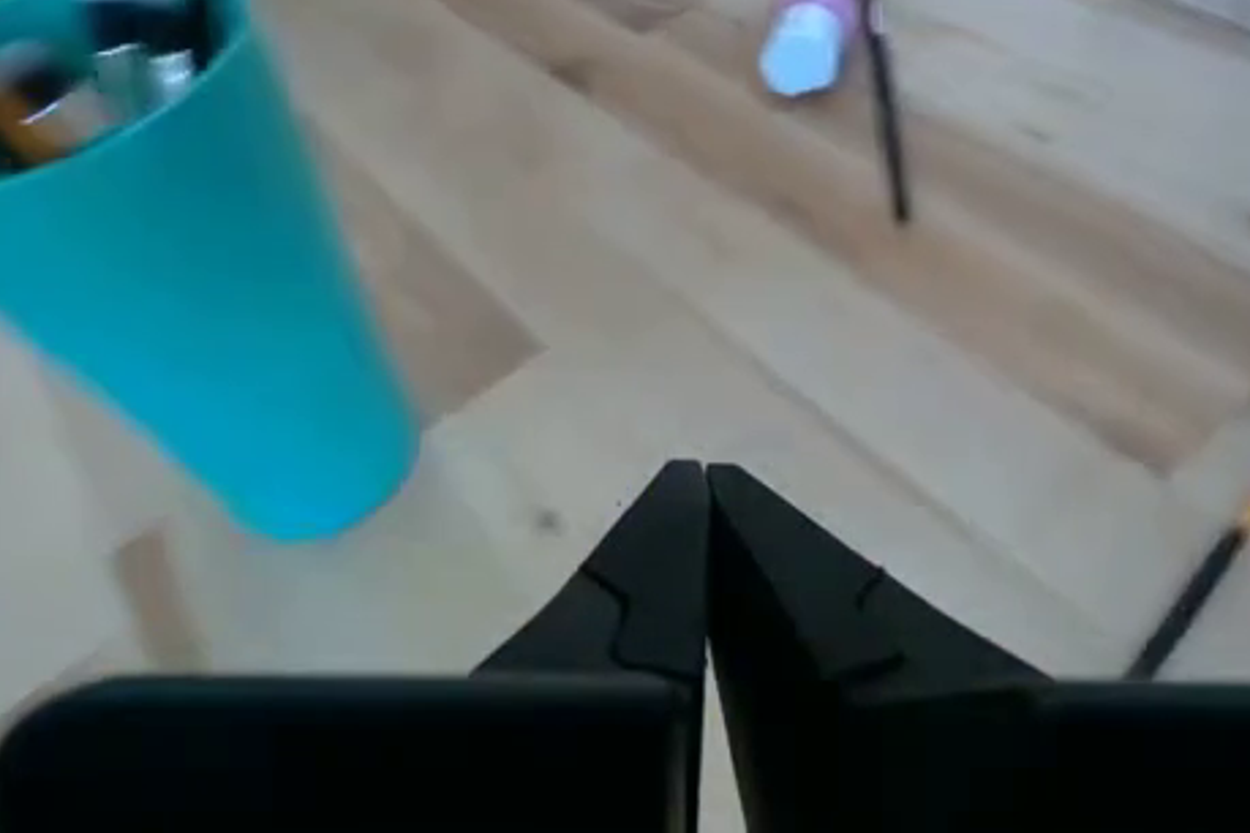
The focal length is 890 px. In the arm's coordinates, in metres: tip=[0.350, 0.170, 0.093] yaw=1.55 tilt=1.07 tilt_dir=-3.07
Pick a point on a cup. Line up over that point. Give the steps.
Cup: at (162, 238)
Going straight down, the gripper lands at: (749, 750)
Offset right in the picture ≈ -0.093 m
Offset up in the picture ≈ 0.060 m
Picture right, in the arm's axes = (cos(yaw), sin(yaw)) = (cos(1.55), sin(1.55)) = (0.021, 1.000)
Picture up, in the arm's axes = (-sin(yaw), cos(yaw)) = (-1.000, 0.021)
Move = offset right × picture right + offset up × picture up = -0.093 × (0.021, 1.000) + 0.060 × (-1.000, 0.021) = (-0.062, -0.092) m
New position = tip + move = (0.350, 0.170) + (-0.062, -0.092) = (0.288, 0.078) m
Length of the move = √((-0.062)² + (-0.092)²) = 0.111 m
Already lined up (within 0.02 m)? 0.111 ≥ 0.02, so no
